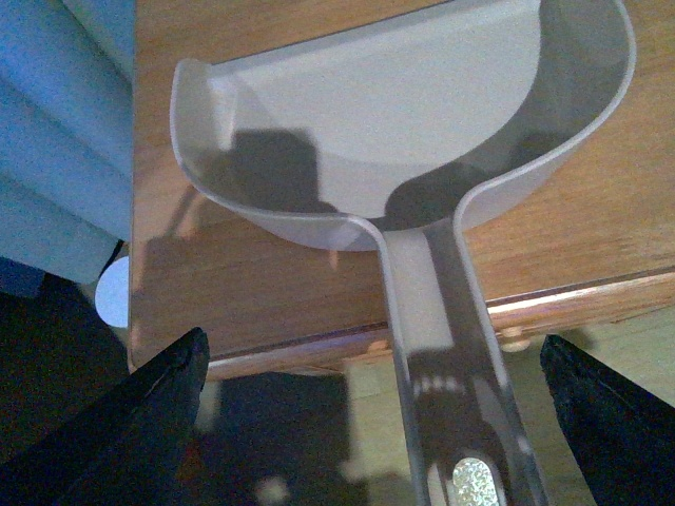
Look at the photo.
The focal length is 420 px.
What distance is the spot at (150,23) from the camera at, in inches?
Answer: 12.1 in
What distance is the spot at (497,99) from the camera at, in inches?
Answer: 9.3 in
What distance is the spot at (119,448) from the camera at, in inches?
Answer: 2.6 in
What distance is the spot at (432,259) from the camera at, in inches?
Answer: 5.8 in
